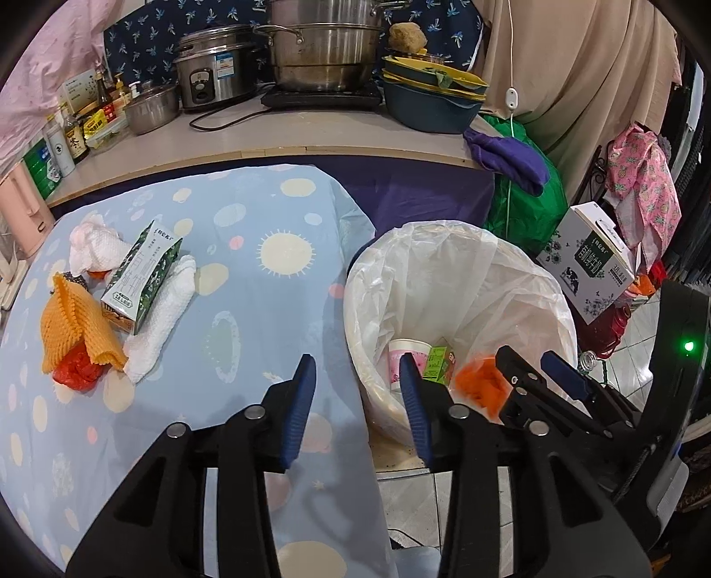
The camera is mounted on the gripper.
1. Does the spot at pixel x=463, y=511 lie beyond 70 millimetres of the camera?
Nope.
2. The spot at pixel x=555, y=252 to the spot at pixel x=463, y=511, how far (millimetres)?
Close to 826 millimetres.
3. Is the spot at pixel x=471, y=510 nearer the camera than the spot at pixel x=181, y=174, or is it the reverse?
Looks like the spot at pixel x=471, y=510.
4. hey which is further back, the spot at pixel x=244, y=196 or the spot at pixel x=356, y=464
The spot at pixel x=244, y=196 is further away.
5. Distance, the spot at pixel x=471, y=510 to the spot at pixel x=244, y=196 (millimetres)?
Approximately 411 millimetres.
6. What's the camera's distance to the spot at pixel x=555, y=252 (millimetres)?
Close to 634 millimetres.
